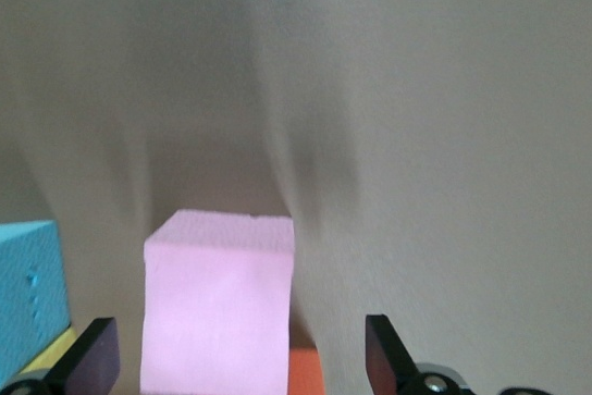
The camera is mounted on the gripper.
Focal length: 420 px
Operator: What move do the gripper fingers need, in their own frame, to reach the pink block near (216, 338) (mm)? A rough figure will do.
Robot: left by 11 mm, down by 8 mm, forward by 3 mm
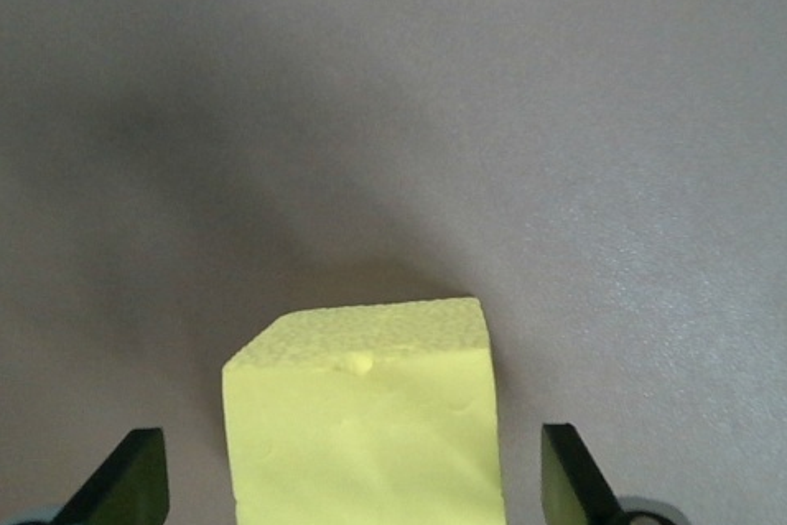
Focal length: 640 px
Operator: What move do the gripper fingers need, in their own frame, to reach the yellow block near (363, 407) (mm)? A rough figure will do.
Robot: right by 3 mm, up by 21 mm, back by 29 mm
